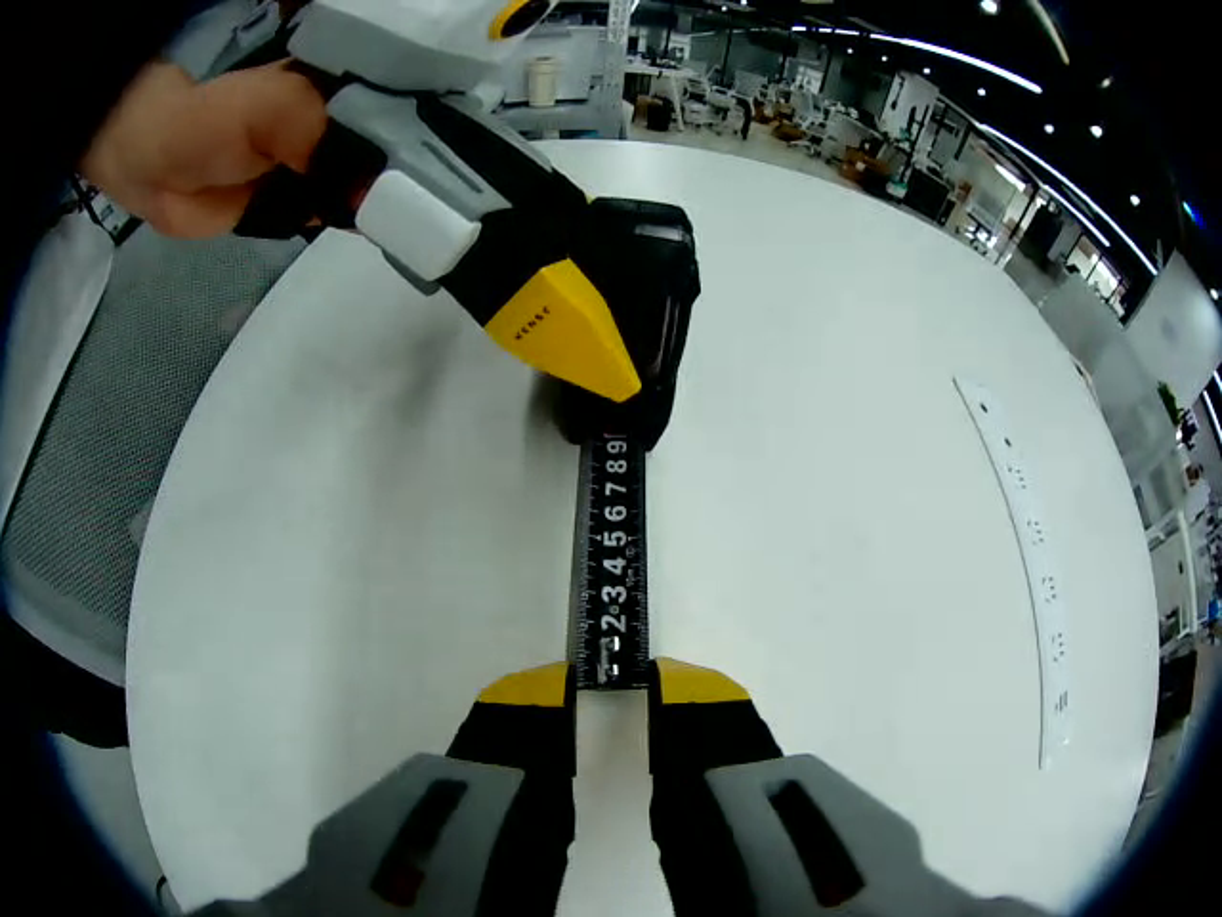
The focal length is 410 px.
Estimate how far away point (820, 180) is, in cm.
44.3
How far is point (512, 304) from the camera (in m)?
0.096
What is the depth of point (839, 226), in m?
0.341
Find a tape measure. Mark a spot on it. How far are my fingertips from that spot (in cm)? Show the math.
Where the fingertips would meet: at (630, 658), depth ≈ 12.5 cm
Tape measure: at (608, 654), depth ≈ 11.4 cm
Forward = object depth - fingertip depth = 11.4 - 12.5 = -1.1 cm
Right of the fingertips ≈ -0.7 cm
Down from the fingertips ≈ -0.7 cm
Total distance = √(forward² + right² + down²) = √((-1.1)² + (-0.7)² + (-0.7)²) = 1.5 cm
